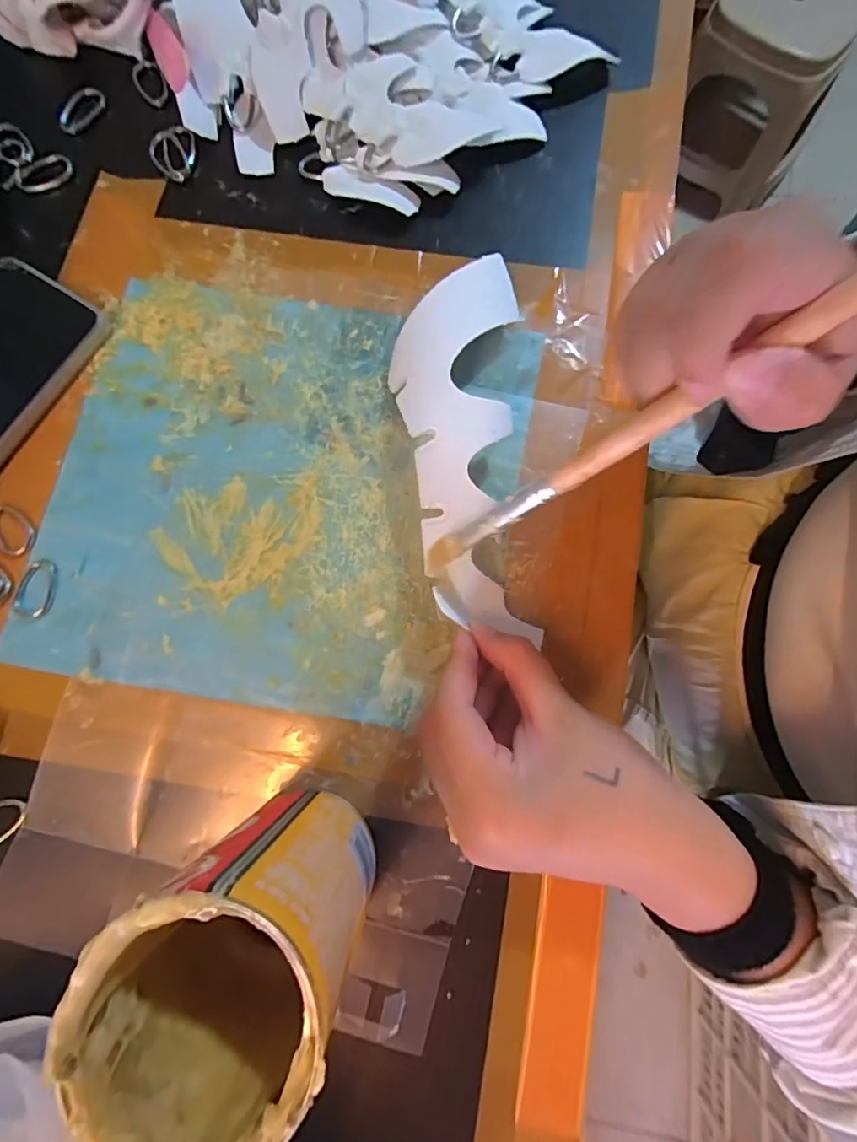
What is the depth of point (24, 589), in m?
0.264
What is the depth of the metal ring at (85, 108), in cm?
32.0
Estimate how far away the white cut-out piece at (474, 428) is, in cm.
26.1
